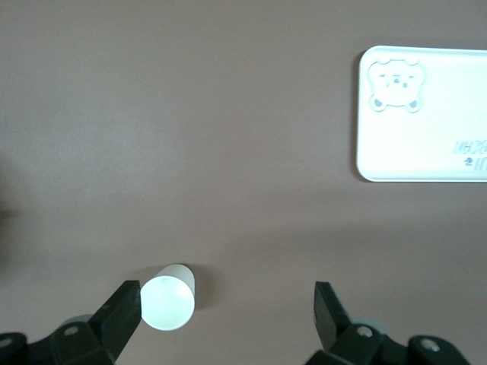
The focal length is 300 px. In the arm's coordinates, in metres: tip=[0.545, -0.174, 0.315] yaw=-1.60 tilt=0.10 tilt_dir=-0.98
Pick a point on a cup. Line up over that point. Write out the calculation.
Cup: pixel (168, 294)
Going straight down, the gripper lands at: (224, 218)
Offset right in the picture ≈ -0.078 m
Offset up in the picture ≈ -0.089 m
Picture right, in the arm's axes = (cos(yaw), sin(yaw)) = (cos(-1.60), sin(-1.60)) = (-0.029, -1.000)
Picture up, in the arm's axes = (-sin(yaw), cos(yaw)) = (1.000, -0.029)
Move = offset right × picture right + offset up × picture up = -0.078 × (-0.029, -1.000) + (-0.089) × (1.000, -0.029) = (-0.087, 0.081) m
New position = tip + move = (0.545, -0.174) + (-0.087, 0.081) = (0.458, -0.093) m
Distance to move = √((-0.087)² + 0.081²) = 0.119 m
Lined up to begin with (within 0.02 m)? 0.119 ≥ 0.02, so no
